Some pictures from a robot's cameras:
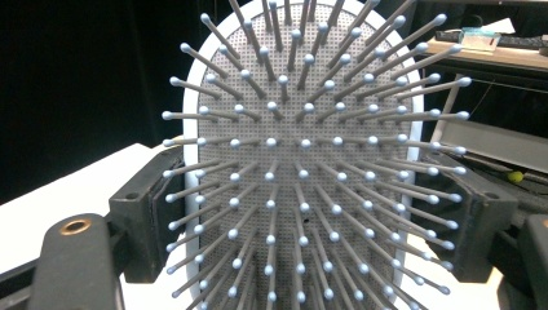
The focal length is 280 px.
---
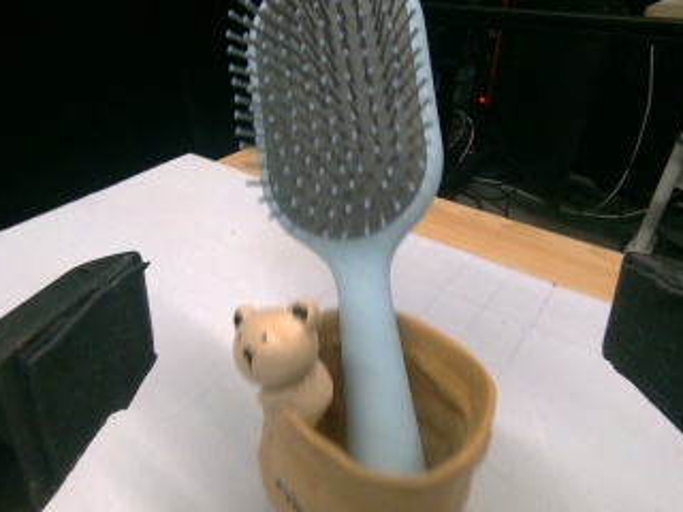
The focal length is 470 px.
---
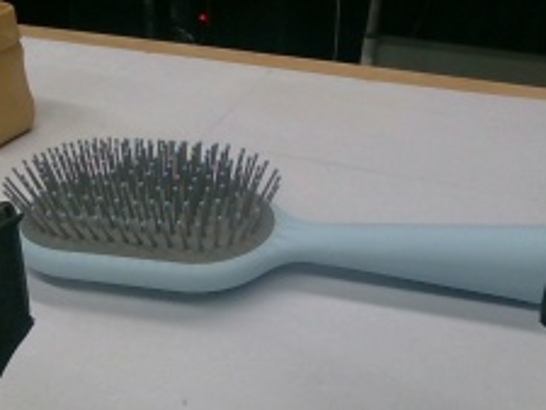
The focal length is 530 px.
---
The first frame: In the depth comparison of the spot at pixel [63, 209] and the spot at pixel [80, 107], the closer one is the spot at pixel [63, 209].
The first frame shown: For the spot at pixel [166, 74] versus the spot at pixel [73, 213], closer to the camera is the spot at pixel [73, 213].
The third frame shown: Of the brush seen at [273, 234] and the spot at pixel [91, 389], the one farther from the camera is the brush seen at [273, 234].
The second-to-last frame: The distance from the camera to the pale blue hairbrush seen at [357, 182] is 7 in.
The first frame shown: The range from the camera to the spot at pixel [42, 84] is 34 in.
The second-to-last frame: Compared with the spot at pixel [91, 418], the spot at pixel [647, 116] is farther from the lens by 54 in.
